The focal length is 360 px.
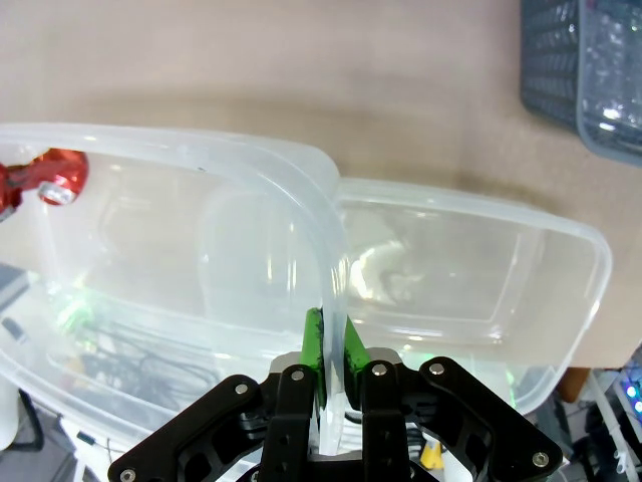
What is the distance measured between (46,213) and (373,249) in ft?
1.40

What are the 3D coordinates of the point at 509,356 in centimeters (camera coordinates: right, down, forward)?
(22.9, 13.3, 39.2)

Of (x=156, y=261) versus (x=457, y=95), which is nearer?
(x=457, y=95)

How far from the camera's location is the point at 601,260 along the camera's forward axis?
224 millimetres

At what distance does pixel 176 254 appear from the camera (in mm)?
389

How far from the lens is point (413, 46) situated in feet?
0.87

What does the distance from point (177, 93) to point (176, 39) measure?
0.177 feet

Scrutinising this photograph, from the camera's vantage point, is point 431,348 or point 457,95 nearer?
point 457,95

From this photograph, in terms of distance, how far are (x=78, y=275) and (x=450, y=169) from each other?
1.587 ft

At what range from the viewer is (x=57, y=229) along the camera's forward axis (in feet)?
1.32

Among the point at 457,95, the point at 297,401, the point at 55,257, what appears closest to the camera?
the point at 297,401

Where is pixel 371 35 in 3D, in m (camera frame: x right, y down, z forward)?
(0.042, -0.177, 0.267)

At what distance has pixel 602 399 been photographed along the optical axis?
1.27 meters

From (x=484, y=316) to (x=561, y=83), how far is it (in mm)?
262

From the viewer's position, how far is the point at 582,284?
33.8cm

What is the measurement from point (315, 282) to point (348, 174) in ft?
0.39

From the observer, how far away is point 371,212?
13.28 inches

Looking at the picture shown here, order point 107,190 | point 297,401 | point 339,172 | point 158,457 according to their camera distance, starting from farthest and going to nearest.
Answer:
1. point 107,190
2. point 339,172
3. point 297,401
4. point 158,457

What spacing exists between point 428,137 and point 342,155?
0.257 feet

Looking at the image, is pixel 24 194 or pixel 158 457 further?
pixel 24 194

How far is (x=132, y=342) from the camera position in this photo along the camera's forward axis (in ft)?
1.48

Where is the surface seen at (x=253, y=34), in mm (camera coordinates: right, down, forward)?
(-60, -187, 278)

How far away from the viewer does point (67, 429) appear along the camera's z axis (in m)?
0.73
